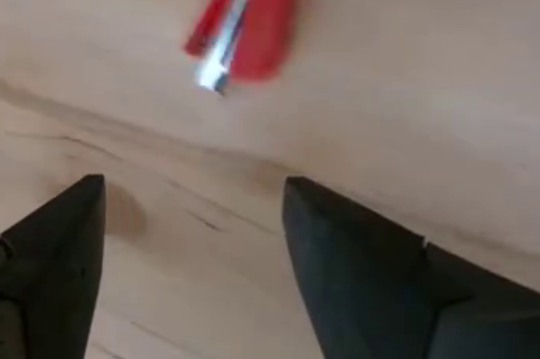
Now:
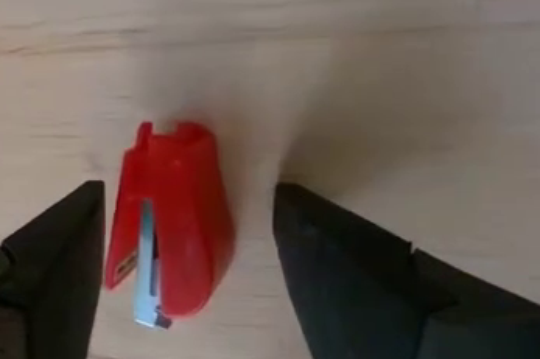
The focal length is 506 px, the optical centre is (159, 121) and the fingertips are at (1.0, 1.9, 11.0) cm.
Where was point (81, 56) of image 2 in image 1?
out of view
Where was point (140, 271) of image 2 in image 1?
[218, 43]
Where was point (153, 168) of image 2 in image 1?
out of view
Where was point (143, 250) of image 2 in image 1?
[227, 26]
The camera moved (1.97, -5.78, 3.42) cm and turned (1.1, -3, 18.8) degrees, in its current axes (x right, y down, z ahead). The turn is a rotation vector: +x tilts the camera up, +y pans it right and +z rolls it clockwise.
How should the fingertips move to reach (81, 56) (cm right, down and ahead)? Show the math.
Same point in image 1: out of view, so can't triangulate
Estimated depth: about 11.9 cm
Right of the camera = (x - centre x) * depth / focal length = (81 - 159) * 11.9 / 506 = -1.8 cm
Down from the camera = (y - centre y) * depth / focal length = (56 - 121) * 11.9 / 506 = -1.5 cm
Offset = (right, down, depth) - fingertips = (-1.8, -1.5, 11.9) - (1.0, 1.9, 11.0) = (-2.8, -3.4, 0.9) cm
Between the fingers? no
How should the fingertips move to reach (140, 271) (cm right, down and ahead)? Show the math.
Same point in image 1: (218, 43)
Lens distortion: small
Without the rotation = (218, 43) rotated by (-1.1, 3, -18.8) degrees = (217, 33)
Shift in y = 33 - 271 = -238 px
Pixels from centre = 33 - 121 = -88 px
Depth = (focal length * move down - pixels from centre * move ahead) / shift = (506 * (-5.78) - (-88) * 3.42) / (-238) = (-2924.68 - (-300.96)) / (-238) = -2623.72 / (-238) = 11.0 cm
Right of the camera = (x - centre x) * depth / focal length = (140 - 159) * 11.0 / 506 = -0.4 cm
Down from the camera = (y - centre y) * depth / focal length = (271 - 121) * 11.0 / 506 = 3.3 cm
Offset = (right, down, depth) - fingertips = (-0.4, 3.3, 11.0) - (1.0, 1.9, 11.0) = (-1.4, 1.4, 0.0) cm
Between the fingers? maybe
